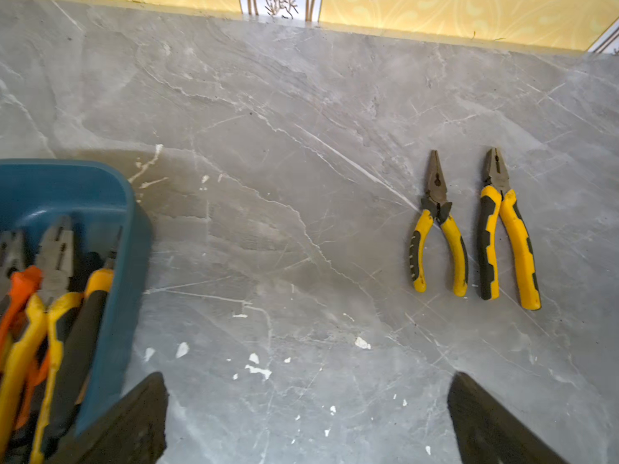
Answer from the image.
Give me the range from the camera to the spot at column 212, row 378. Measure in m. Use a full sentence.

The camera sees the spot at column 212, row 378 at a depth of 0.255 meters.

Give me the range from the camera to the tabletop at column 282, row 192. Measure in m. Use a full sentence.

The camera sees the tabletop at column 282, row 192 at a depth of 0.323 meters.

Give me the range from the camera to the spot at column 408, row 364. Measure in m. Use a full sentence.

The camera sees the spot at column 408, row 364 at a depth of 0.272 meters.

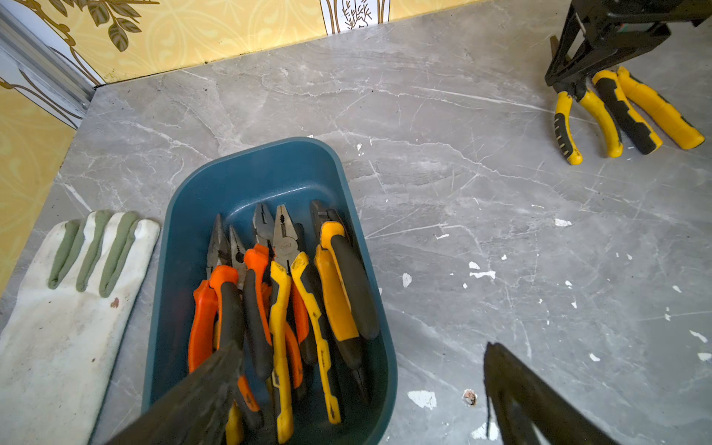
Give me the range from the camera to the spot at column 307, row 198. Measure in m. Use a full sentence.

The camera sees the spot at column 307, row 198 at a depth of 0.288 meters.

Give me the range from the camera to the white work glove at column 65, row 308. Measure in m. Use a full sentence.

The camera sees the white work glove at column 65, row 308 at a depth of 0.253 meters.

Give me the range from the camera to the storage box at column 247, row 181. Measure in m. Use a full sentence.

The camera sees the storage box at column 247, row 181 at a depth of 0.270 meters.

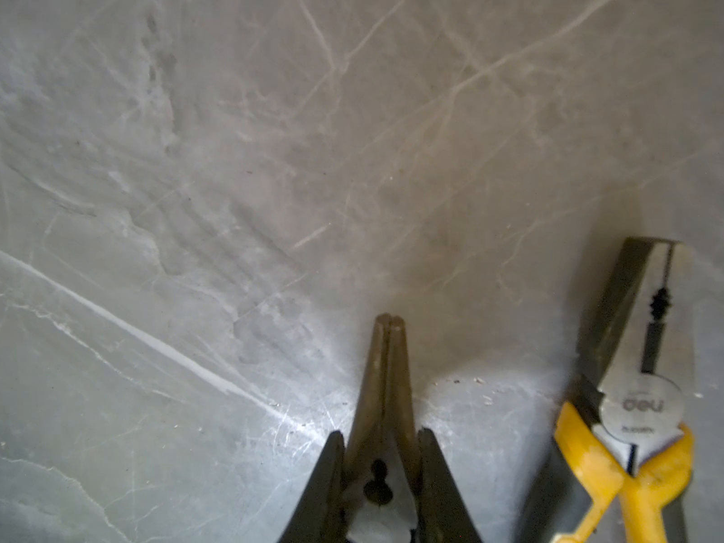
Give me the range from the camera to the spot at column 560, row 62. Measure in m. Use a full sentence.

The camera sees the spot at column 560, row 62 at a depth of 0.081 meters.

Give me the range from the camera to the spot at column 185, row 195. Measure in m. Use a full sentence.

The camera sees the spot at column 185, row 195 at a depth of 0.111 meters.

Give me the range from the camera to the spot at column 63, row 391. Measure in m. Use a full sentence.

The camera sees the spot at column 63, row 391 at a depth of 0.141 meters.

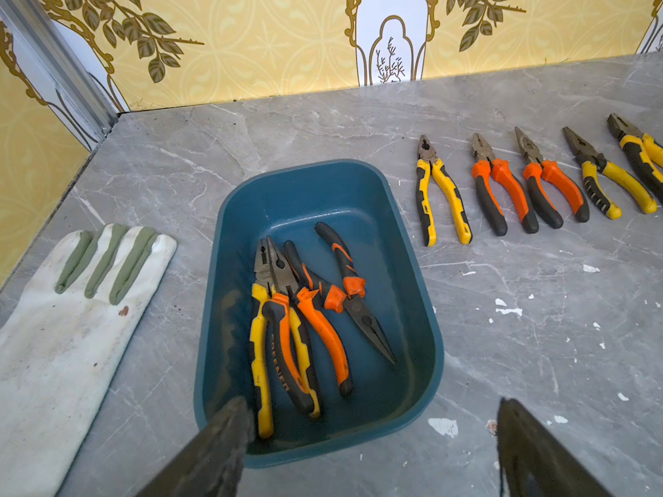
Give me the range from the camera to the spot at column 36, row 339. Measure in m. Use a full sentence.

The camera sees the spot at column 36, row 339 at a depth of 0.324 meters.

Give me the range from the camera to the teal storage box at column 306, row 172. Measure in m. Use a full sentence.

The camera sees the teal storage box at column 306, row 172 at a depth of 0.330 meters.

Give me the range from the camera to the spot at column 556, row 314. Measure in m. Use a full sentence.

The camera sees the spot at column 556, row 314 at a depth of 0.260 meters.

